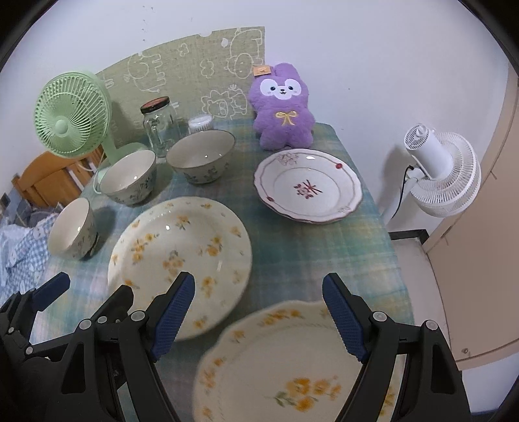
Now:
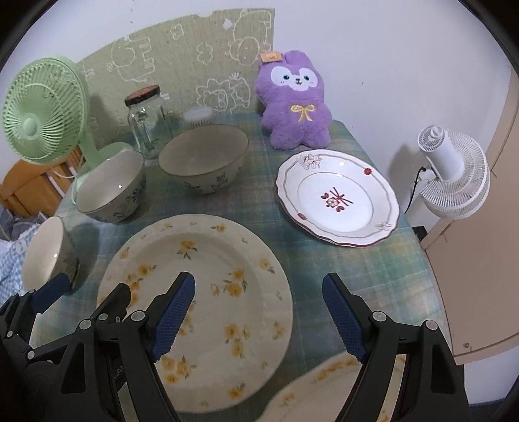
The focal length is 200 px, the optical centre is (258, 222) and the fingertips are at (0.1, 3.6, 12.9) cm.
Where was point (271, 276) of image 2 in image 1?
[238, 240]
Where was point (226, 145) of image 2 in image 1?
[217, 145]
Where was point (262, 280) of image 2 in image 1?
[232, 243]
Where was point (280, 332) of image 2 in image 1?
[239, 279]
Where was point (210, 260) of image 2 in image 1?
[198, 229]
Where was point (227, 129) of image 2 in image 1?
[220, 133]
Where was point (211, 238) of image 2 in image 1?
[199, 214]
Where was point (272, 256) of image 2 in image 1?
[242, 227]
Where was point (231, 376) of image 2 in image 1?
[199, 313]
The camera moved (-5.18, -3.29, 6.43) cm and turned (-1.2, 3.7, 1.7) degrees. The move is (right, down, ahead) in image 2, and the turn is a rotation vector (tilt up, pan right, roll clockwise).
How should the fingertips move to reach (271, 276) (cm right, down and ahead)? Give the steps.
In image 1: (238, 240)
Lens distortion: small
With the camera's turn undone = (238, 240) rotated by (1.2, -3.7, -1.7) degrees = (225, 237)
Parallax in x = 225 - 271 = -46 px
Pixels from centre = 225 - 258 = -33 px
Depth = (focal length * move right - pixels from centre * move ahead) / parallax = (200 * (-5.18) - (-33) * 6.43) / (-46) = (-1036 - (-212.19)) / (-46) = -823.81 / (-46) = 17.9 cm
Right of the camera = (x - centre x) * depth / focal length = (271 - 258) * 17.9 / 200 = 1.2 cm
Down from the camera = (y - centre y) * depth / focal length = (276 - 222) * 17.9 / 200 = 4.8 cm
Offset = (right, down, depth) - fingertips = (1.2, 4.8, 17.9) - (0.1, 3.6, 12.9) = (1.1, 1.2, 5.0) cm
Between the fingers? no
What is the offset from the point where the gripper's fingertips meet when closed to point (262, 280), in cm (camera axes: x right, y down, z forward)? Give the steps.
In image 1: (232, 243)
Lens distortion: small
With the camera's turn undone = (232, 243) rotated by (1.2, -3.7, -1.7) degrees = (219, 240)
Parallax in x = 219 - 262 = -43 px
Pixels from centre = 219 - 258 = -39 px
Depth = (focal length * move right - pixels from centre * move ahead) / parallax = (200 * (-5.18) - (-39) * 6.43) / (-43) = (-1036 - (-250.77)) / (-43) = -785.23 / (-43) = 18.3 cm
Right of the camera ≈ 0.4 cm
Down from the camera ≈ 5.5 cm
Offset = (right, down, depth) - fingertips = (0.4, 5.5, 18.3) - (0.1, 3.6, 12.9) = (0.3, 1.9, 5.4) cm
Between the fingers? no
